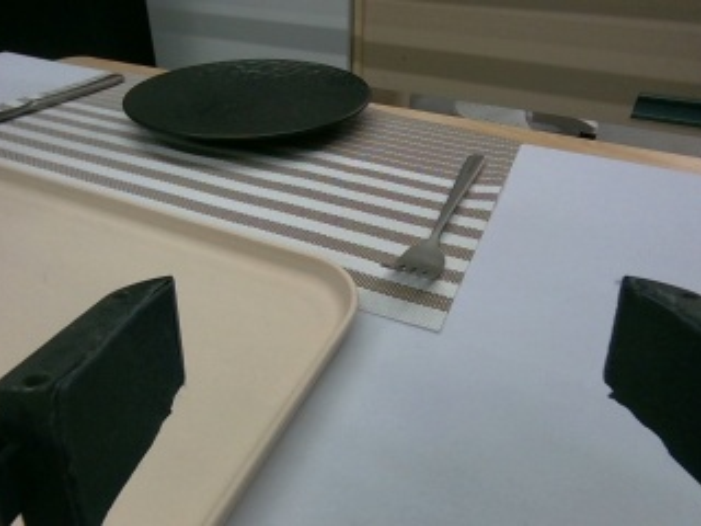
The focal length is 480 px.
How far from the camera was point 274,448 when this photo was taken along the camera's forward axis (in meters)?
0.165

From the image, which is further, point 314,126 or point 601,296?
point 314,126

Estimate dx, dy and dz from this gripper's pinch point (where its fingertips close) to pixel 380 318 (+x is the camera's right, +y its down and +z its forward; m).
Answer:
(0.005, 0.017, 0.108)

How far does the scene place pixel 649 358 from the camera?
0.288ft

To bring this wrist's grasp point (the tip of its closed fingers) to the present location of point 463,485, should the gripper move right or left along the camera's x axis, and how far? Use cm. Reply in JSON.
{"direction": "right", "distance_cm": 2.9}

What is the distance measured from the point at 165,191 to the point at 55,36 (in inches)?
44.02

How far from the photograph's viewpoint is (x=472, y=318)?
0.727ft

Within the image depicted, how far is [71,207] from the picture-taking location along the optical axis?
0.286 meters

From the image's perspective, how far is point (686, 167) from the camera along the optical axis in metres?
0.403

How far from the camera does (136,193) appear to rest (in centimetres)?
30.7

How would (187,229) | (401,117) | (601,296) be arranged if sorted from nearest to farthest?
(601,296) < (187,229) < (401,117)

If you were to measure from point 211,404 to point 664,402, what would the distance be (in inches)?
5.71

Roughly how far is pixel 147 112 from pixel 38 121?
4.30 inches

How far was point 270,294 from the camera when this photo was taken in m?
0.227

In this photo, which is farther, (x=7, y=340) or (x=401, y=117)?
(x=401, y=117)

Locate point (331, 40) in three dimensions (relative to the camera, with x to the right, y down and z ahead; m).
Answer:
(-0.055, -0.663, 1.415)

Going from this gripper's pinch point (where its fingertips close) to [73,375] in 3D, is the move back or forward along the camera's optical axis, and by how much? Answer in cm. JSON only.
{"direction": "back", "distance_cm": 5.3}

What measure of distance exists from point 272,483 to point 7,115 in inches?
16.75

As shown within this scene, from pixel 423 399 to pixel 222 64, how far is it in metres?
0.416

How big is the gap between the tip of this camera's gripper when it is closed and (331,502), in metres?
0.079

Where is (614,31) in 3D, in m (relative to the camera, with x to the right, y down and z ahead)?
(0.637, -0.558, 1.141)

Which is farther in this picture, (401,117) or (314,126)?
(401,117)

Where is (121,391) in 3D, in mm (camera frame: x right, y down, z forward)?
(-34, 19, 70)

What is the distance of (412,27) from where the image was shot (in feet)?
4.362

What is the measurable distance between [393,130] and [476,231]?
16.0 cm

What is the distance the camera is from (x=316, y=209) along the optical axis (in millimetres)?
296

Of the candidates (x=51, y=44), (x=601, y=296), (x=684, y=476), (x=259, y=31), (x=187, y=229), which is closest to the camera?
(x=684, y=476)
